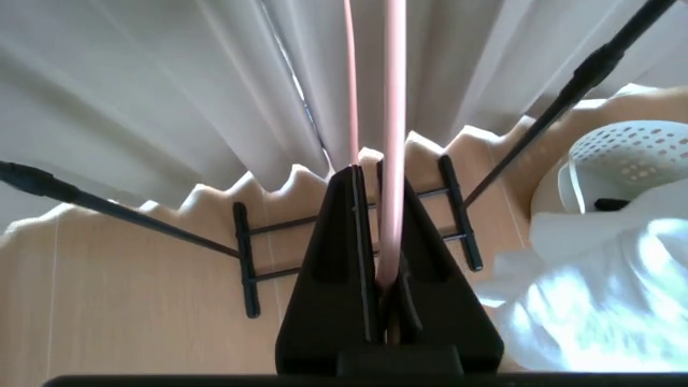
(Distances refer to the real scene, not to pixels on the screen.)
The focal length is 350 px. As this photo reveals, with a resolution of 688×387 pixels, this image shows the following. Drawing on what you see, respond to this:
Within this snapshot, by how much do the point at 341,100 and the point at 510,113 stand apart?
0.618 metres

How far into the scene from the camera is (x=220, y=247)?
1014 millimetres

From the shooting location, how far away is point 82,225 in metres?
1.349

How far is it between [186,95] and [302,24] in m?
0.284

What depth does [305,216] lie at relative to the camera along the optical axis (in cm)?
126.3

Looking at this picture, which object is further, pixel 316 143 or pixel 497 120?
pixel 497 120

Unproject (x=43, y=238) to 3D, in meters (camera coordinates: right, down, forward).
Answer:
(-1.158, 0.178, 1.351)

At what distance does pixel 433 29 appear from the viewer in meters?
0.744

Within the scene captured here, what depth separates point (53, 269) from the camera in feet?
4.290

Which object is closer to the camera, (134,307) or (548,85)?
(548,85)

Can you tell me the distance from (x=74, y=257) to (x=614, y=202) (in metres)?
1.886

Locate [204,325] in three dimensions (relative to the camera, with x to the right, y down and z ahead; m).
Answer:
(-0.465, 0.451, 1.190)

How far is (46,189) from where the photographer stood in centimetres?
46.3

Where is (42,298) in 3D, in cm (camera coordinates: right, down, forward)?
(-110.1, 39.1, 127.9)

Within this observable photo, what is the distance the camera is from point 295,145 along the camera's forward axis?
103.9 centimetres

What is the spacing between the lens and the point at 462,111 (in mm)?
1000

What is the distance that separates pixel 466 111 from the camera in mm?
1020

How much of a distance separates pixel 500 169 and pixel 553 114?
10.22 inches

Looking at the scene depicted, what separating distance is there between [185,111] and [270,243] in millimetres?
596

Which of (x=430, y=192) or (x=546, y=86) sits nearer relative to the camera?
(x=546, y=86)

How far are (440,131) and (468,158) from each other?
197mm
